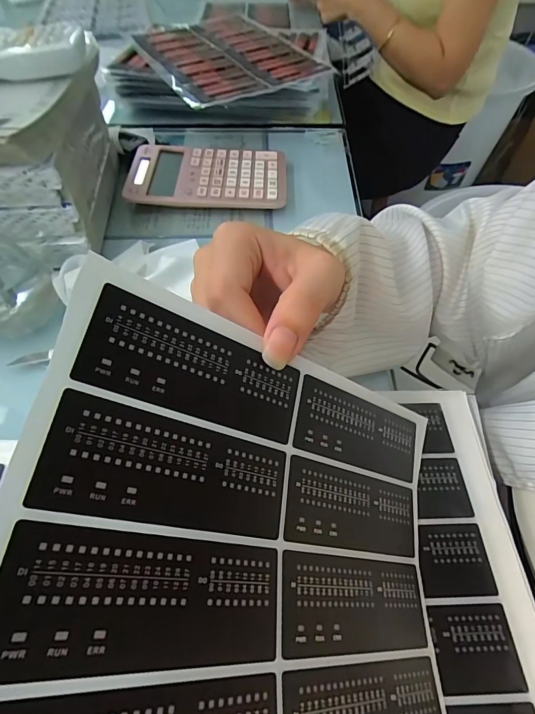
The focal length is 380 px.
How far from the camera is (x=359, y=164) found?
92.8cm

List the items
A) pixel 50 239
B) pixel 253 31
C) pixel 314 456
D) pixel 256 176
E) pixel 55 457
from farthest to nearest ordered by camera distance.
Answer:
pixel 253 31, pixel 256 176, pixel 50 239, pixel 314 456, pixel 55 457

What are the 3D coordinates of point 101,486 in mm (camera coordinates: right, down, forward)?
(-52, 41, 121)

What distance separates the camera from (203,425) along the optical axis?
14.9 cm

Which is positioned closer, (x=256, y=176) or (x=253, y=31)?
(x=256, y=176)

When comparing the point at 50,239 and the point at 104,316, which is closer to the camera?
the point at 104,316

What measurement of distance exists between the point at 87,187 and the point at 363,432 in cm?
34.0

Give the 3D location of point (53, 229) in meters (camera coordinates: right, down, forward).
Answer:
(-0.190, -0.113, 0.340)

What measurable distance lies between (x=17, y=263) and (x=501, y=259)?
382 mm

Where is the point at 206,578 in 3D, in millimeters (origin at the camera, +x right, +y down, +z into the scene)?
(-21, 77, 133)

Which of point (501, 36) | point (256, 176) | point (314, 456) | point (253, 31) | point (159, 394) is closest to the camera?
point (159, 394)

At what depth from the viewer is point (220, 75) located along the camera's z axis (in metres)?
0.485

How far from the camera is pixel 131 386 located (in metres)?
0.135

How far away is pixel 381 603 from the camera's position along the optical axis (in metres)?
0.180

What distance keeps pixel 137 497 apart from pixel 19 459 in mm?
37

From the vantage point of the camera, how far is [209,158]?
0.455 m

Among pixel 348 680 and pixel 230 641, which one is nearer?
pixel 230 641

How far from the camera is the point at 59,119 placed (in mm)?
316

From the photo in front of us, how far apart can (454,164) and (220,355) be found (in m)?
1.367

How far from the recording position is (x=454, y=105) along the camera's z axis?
2.645 ft

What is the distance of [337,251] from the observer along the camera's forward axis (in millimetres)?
203

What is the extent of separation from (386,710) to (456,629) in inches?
2.44

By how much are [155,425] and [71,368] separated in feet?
0.112
